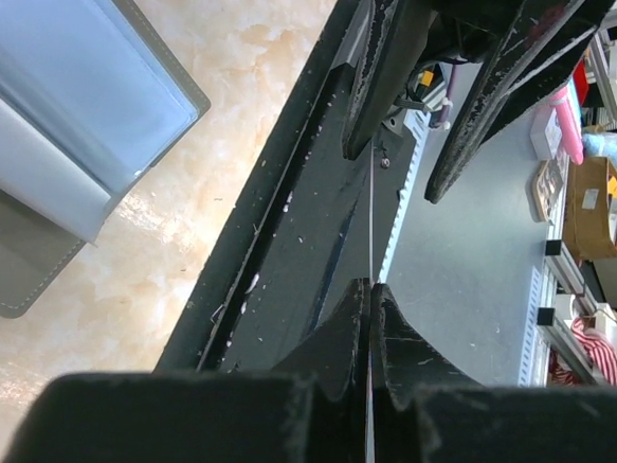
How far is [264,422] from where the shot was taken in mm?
32

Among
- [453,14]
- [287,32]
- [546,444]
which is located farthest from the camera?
[287,32]

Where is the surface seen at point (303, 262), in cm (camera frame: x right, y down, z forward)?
(-0.3, 2.2, 33.8)

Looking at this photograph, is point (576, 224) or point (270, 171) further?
point (576, 224)

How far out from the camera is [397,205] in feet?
1.39

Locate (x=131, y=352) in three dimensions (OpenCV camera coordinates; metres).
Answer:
(-0.091, 0.063, 0.251)

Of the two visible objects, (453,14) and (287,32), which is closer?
(453,14)

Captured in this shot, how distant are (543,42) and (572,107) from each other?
2.591 feet

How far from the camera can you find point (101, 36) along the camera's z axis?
239 millimetres

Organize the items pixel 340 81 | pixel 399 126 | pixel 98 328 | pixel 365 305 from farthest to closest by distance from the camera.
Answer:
pixel 399 126, pixel 340 81, pixel 98 328, pixel 365 305

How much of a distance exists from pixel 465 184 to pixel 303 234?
275 millimetres

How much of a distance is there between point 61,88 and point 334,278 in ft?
0.70

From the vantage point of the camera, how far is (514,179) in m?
0.65

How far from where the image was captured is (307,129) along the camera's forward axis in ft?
1.18

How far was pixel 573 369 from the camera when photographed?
732 mm

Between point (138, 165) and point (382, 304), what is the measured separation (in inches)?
6.97

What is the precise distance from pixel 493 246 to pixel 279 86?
38.0 cm

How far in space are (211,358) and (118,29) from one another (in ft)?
0.62

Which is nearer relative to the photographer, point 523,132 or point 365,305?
point 365,305

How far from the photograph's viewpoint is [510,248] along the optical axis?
0.62m

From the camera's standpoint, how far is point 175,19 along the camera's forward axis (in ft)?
0.93

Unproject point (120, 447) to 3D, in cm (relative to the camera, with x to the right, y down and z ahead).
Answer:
(-1.2, 1.4, 3.2)

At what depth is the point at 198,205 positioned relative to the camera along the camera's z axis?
28.5 centimetres
